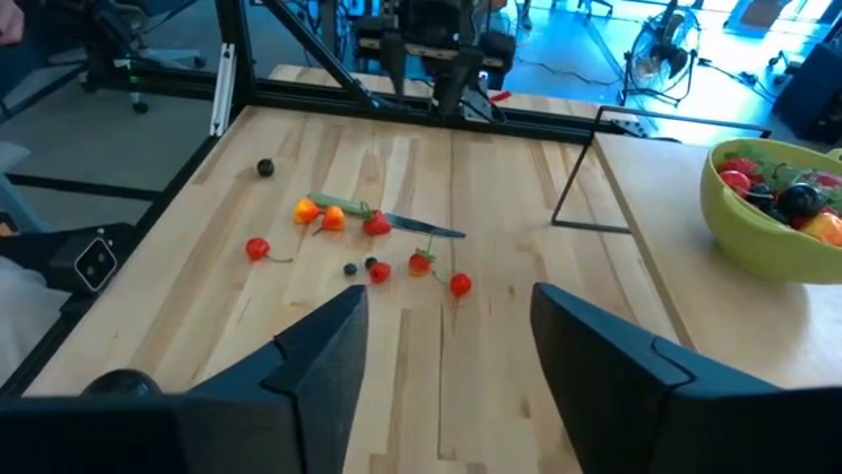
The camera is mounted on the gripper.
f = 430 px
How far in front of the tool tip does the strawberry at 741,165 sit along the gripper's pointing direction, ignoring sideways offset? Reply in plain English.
Looking down the gripper's axis, the fingertips are behind the strawberry at 741,165 by 26.5 cm.
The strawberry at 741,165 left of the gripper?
No.
